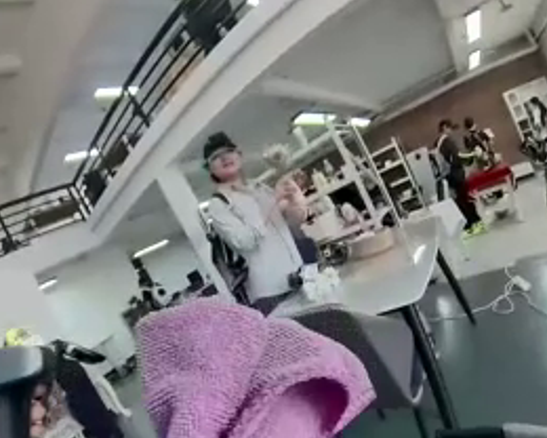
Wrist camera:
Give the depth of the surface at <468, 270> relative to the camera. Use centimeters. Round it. 263 centimeters, roughly.
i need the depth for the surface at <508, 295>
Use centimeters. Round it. That's 189 centimeters.
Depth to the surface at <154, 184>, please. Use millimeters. Somewhere near 4199 millimeters.
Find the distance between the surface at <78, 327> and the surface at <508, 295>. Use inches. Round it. About 241 inches, straight-line.
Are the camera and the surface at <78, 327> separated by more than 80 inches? Yes.
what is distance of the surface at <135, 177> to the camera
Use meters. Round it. 4.18 meters, roughly.
